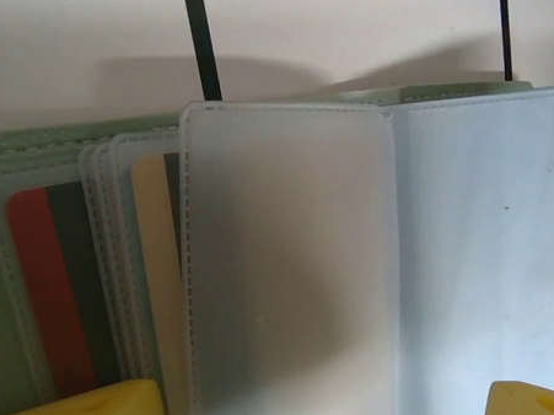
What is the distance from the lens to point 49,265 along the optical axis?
0.087 metres

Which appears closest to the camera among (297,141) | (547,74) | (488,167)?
(297,141)

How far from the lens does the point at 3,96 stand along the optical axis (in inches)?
3.36

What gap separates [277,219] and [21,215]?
43 millimetres

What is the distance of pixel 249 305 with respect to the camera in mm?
91

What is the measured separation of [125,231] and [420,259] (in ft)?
0.223

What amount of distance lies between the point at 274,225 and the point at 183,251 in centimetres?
1.7

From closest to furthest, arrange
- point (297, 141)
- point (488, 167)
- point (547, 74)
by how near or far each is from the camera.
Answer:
point (297, 141) → point (488, 167) → point (547, 74)

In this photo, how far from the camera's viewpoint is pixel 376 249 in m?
0.105

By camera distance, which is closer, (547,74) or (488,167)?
(488,167)

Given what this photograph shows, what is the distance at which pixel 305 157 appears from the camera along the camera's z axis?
0.091m

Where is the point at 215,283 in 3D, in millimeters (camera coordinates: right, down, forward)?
(-11, 14, 88)

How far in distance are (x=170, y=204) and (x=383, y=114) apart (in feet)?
0.162

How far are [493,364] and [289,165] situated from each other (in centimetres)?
7.8

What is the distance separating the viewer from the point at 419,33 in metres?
0.129

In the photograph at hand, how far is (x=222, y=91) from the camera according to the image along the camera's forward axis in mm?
104

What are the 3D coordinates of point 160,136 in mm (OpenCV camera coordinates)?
(-20, -12, 88)

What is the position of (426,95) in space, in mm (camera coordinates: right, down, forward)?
(41, -31, 132)

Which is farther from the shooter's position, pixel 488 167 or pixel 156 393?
pixel 488 167

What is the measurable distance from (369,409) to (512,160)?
6.8cm

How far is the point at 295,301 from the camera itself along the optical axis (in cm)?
9.4

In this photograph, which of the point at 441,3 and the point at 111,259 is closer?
the point at 111,259

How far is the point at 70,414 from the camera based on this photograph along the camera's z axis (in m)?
0.078
